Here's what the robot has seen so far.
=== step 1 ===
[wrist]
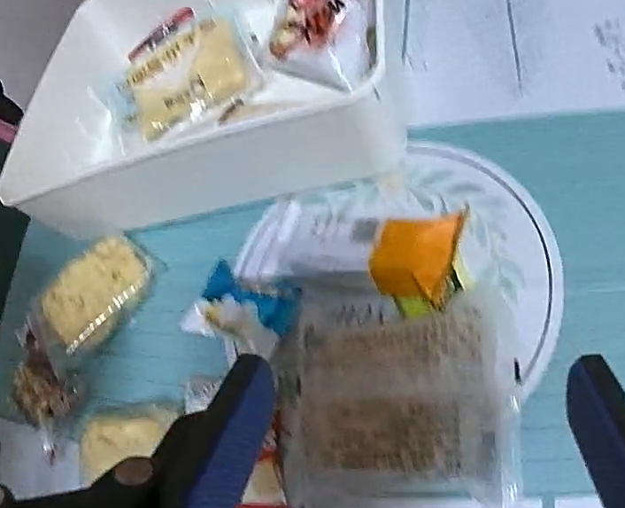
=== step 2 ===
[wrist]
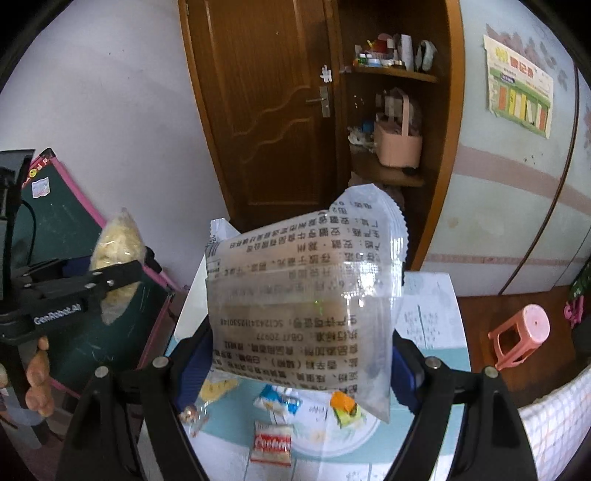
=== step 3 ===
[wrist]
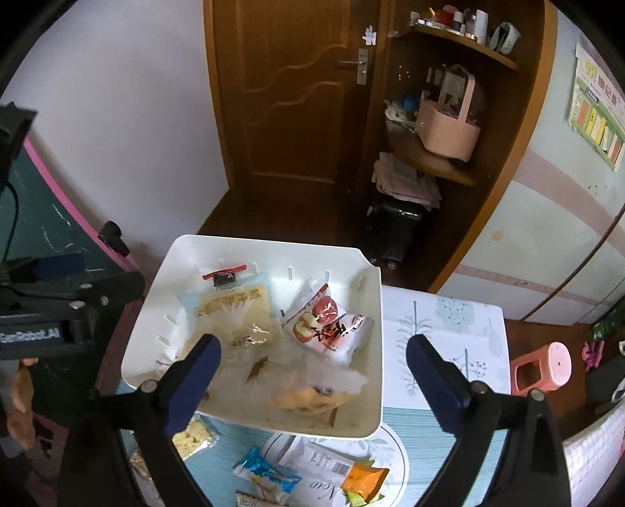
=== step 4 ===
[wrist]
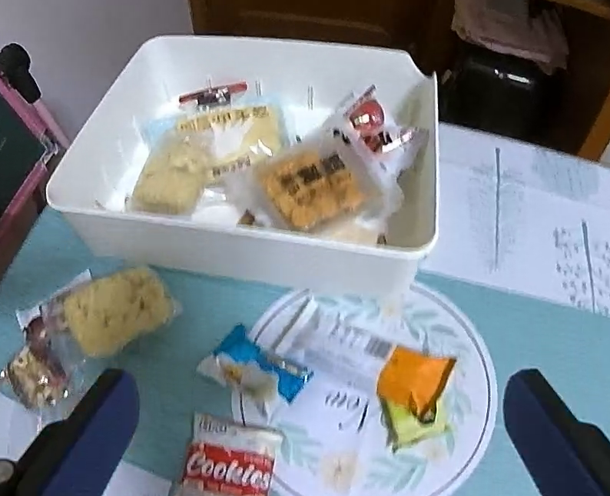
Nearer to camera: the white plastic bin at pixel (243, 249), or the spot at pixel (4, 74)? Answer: the white plastic bin at pixel (243, 249)
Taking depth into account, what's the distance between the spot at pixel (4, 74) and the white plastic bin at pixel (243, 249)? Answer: 53.3 cm
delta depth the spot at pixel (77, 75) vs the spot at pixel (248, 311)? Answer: 70.9 cm
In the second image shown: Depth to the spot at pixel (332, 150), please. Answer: 127.7 cm
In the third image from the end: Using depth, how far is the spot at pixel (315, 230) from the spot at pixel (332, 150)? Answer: 136.9 cm
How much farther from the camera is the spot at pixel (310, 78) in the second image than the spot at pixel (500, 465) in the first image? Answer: 75.2 cm
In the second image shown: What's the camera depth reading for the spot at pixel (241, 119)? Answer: 119.8 cm
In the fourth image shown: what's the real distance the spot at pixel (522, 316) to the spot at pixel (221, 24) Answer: 158.6 cm
